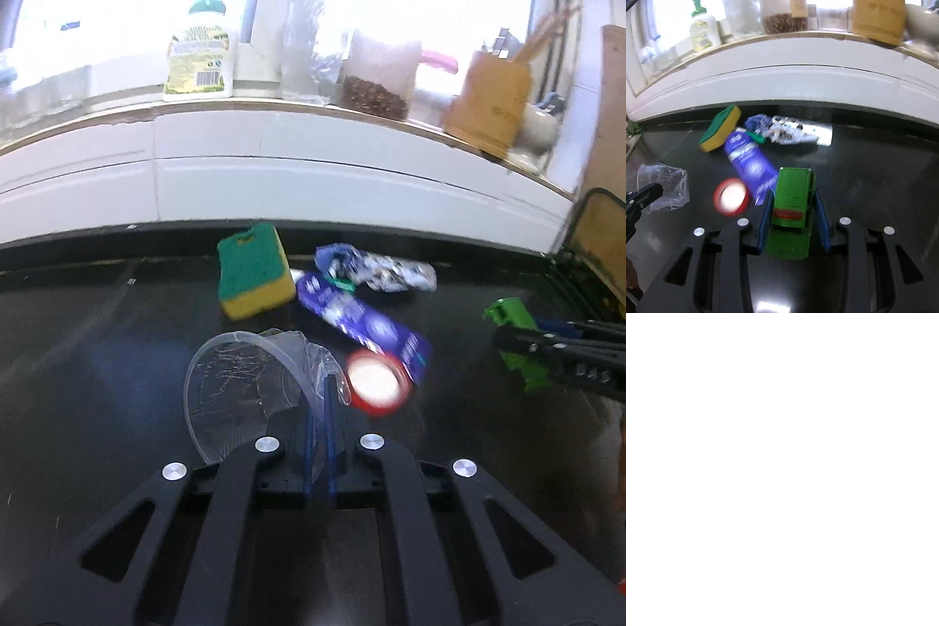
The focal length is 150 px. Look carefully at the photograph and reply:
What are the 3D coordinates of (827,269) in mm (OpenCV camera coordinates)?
(47, 128, 125)

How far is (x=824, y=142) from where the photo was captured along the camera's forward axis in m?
0.24

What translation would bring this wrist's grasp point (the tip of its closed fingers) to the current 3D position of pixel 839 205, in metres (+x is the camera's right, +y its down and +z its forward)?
(0.062, 0.025, 0.045)

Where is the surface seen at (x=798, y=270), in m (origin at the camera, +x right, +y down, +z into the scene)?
(0.015, 0.128, 0.130)

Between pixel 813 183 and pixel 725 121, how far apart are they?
21.4 cm

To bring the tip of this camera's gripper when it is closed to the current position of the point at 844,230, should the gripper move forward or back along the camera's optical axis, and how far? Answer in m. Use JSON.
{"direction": "back", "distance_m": 0.063}

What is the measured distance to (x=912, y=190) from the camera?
158 millimetres

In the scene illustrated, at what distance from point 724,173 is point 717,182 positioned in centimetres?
2.0

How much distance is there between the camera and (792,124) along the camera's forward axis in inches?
9.76

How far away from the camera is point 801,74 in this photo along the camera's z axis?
0.23 metres

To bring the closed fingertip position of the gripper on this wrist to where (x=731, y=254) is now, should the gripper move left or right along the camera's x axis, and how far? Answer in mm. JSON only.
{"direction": "left", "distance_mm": 34}

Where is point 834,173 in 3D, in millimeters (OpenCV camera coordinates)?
(75, 25, 205)

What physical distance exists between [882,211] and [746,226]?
0.18 m

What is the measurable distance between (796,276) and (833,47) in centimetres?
31.6

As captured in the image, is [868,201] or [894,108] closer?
[868,201]

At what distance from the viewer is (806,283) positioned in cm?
11.8

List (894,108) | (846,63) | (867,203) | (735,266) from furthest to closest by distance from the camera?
(894,108)
(846,63)
(867,203)
(735,266)

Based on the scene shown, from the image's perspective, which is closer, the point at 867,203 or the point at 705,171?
the point at 867,203

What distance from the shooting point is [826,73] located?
214mm

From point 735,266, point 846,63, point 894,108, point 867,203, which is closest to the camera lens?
point 735,266

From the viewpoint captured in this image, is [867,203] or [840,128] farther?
[840,128]

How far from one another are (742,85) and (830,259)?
32.5 cm

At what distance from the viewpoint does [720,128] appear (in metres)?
0.25

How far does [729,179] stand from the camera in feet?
0.68

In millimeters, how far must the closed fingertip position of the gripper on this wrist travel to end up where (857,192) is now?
105

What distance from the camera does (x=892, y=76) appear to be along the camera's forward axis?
172 mm

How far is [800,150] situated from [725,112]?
16.8 cm
